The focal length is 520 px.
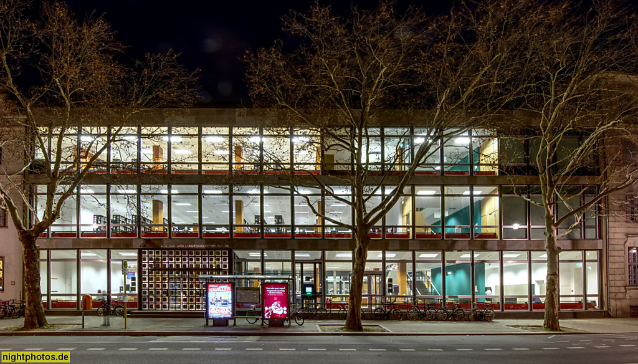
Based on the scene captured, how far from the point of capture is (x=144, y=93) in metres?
21.7

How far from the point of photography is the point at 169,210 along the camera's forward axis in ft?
86.8

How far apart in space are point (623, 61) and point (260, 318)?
59.9 ft

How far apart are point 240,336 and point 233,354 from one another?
4717 mm

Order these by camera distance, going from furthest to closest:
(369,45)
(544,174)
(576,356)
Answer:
(544,174) → (369,45) → (576,356)

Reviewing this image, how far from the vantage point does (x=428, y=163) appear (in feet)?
84.4

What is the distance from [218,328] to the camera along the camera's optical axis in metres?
19.9

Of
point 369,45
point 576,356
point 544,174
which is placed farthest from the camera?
point 544,174

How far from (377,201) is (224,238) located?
8.15 metres

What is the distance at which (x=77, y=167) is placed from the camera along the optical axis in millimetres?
22281

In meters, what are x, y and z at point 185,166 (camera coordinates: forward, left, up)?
(26.88, 6.88, 0.79)

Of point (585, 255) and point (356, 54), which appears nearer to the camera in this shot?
point (356, 54)

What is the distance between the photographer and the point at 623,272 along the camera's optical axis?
2698 cm

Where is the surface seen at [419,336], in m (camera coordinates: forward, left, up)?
(19.19, -3.70, -5.69)

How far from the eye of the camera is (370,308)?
1028 inches

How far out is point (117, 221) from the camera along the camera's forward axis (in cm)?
2667

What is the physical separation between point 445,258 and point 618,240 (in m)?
9.13

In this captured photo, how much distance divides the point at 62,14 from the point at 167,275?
43.1ft

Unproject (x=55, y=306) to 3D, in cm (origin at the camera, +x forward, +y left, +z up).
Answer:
(2605, 1317, -621)

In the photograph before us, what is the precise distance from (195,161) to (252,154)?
15.2ft

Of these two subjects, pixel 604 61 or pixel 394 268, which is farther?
pixel 394 268

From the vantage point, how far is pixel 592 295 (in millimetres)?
27094

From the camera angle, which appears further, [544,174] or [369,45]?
[544,174]
